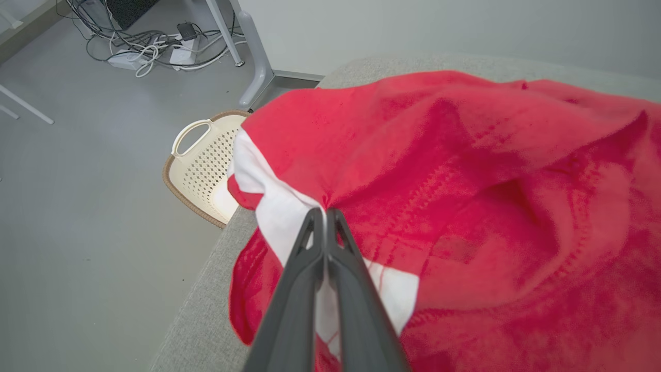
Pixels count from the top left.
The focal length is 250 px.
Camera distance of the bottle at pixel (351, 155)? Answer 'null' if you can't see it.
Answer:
null
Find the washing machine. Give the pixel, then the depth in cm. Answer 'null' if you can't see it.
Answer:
null
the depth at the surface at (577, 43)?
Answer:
roughly 43.1 cm
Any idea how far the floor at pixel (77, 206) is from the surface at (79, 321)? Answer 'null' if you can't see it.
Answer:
roughly 37.8 cm
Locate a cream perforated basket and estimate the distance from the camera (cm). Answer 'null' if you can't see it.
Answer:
(201, 165), 61.2 cm
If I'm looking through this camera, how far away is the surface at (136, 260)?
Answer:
roughly 63.9 cm
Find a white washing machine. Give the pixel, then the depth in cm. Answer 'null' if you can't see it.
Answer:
null
